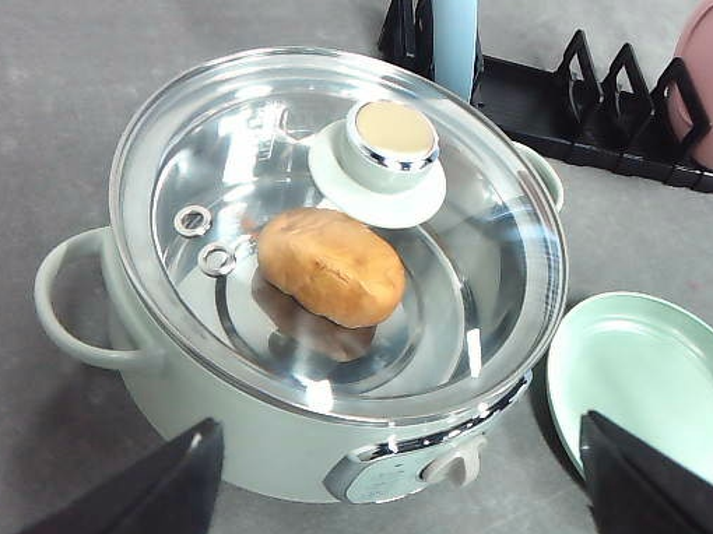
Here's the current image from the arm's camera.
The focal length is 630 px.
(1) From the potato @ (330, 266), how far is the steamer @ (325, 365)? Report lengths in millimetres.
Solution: 79 millimeters
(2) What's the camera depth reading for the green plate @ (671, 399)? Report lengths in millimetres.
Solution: 499 millimeters
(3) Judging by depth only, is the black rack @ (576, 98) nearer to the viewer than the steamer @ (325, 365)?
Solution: nope
